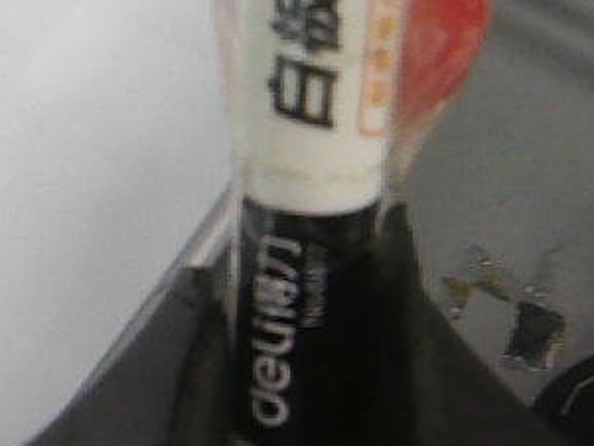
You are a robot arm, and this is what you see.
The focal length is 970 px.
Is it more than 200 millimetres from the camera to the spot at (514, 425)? No
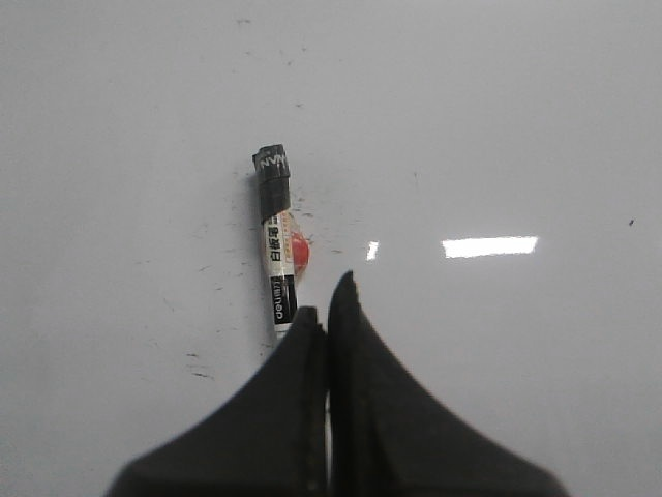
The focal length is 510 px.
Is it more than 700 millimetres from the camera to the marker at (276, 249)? No
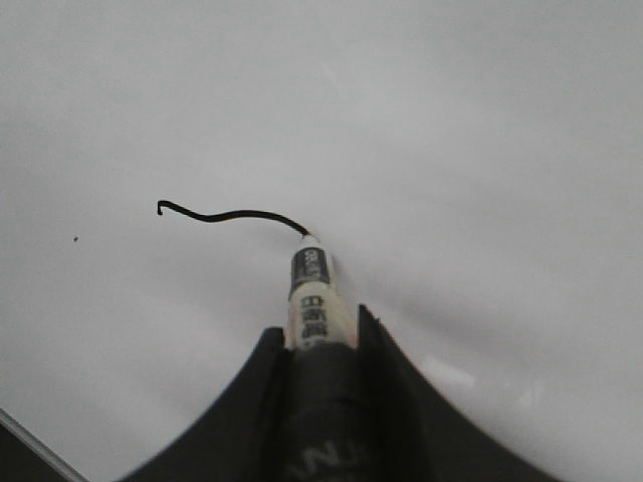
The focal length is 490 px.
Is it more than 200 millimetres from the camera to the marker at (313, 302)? No
